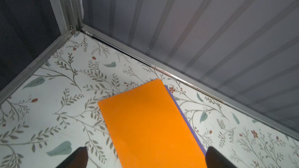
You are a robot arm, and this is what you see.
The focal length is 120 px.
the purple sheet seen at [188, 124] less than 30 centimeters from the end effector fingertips yes
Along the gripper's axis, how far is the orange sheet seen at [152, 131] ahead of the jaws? 11 centimeters
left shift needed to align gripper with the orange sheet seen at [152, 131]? no
